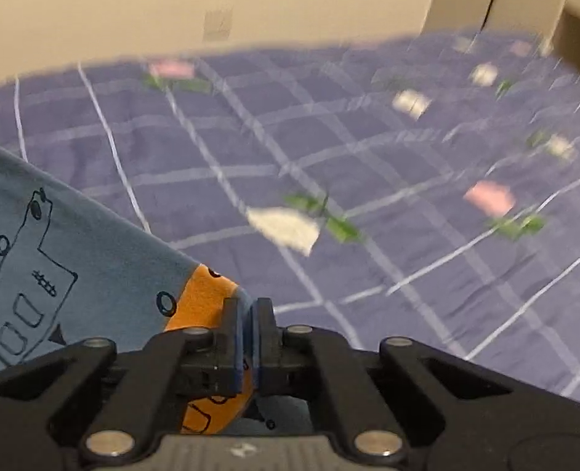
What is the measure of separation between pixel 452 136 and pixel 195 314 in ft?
1.30

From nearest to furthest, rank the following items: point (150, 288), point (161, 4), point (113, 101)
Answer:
point (150, 288) → point (113, 101) → point (161, 4)

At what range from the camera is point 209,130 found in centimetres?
36.9

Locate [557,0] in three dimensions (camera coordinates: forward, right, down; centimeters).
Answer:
(121.3, 94.1, -76.9)

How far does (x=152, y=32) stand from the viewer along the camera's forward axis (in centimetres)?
115.3

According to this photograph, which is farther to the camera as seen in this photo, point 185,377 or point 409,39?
point 409,39

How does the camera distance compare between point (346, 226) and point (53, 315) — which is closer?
point (53, 315)

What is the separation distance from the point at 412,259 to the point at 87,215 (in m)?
0.22

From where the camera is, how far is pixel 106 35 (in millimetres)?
1084

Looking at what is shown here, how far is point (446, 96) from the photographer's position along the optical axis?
1.786 ft

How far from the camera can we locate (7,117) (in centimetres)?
32.0

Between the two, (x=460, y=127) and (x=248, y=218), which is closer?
(x=248, y=218)

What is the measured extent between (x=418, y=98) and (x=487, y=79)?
0.705 ft

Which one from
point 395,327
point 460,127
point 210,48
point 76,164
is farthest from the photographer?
point 210,48

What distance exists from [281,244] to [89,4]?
106.1 centimetres

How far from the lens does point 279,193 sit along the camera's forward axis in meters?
0.33

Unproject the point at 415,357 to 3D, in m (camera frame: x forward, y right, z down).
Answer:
(0.084, 0.024, 0.023)

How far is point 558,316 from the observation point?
0.980 feet

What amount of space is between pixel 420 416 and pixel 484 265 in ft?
0.92

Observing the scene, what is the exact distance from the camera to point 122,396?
0.07m

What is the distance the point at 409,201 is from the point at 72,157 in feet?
0.86

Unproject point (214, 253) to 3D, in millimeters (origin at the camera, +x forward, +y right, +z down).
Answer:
(274, -45, 11)

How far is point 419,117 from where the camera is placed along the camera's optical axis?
47.7 centimetres
